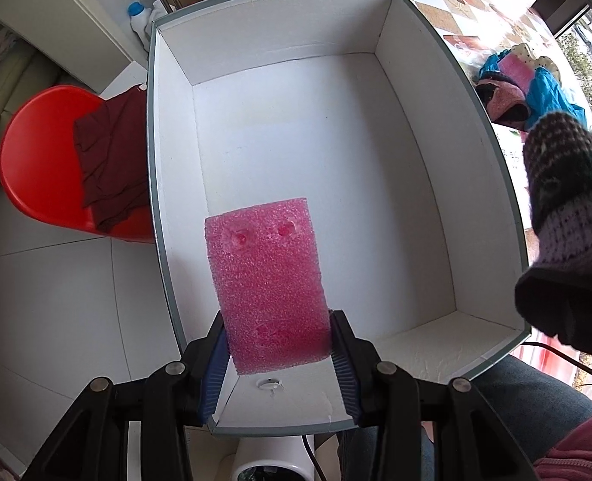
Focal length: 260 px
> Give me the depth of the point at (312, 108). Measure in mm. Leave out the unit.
222
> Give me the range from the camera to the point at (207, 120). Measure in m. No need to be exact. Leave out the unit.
0.22
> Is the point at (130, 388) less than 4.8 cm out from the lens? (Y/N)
N
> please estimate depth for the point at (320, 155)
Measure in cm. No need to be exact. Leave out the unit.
22
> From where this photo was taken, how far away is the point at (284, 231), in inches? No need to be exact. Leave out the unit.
4
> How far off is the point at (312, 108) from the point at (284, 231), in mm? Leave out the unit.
169
